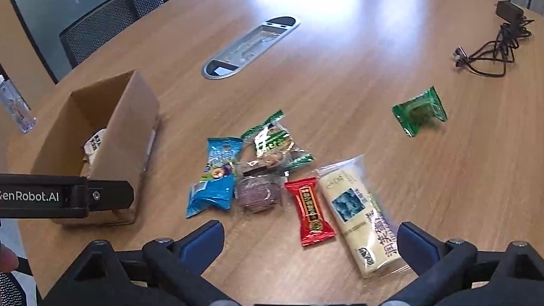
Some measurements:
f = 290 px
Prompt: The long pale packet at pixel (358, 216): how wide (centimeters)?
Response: about 4.2 centimetres

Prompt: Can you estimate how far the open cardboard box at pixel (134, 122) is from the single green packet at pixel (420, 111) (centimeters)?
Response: about 36.8 centimetres

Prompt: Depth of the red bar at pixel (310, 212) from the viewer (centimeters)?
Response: about 28.8 centimetres

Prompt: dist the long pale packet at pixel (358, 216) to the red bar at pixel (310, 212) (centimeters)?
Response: about 4.8 centimetres

